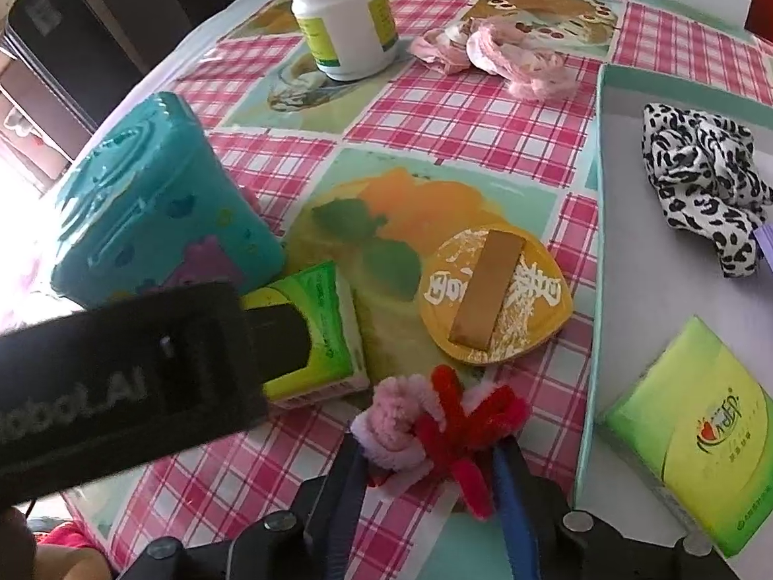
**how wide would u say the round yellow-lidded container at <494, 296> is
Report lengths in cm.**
Best guess: 5.0 cm.

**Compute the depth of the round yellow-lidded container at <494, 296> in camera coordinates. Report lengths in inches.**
5.1 in or so.

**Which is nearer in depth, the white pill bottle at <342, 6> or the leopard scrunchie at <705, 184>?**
The leopard scrunchie is the nearer one.

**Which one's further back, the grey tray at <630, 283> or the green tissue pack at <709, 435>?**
The grey tray is further.

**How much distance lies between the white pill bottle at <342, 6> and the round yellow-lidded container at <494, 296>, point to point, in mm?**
Looks like 194 mm.

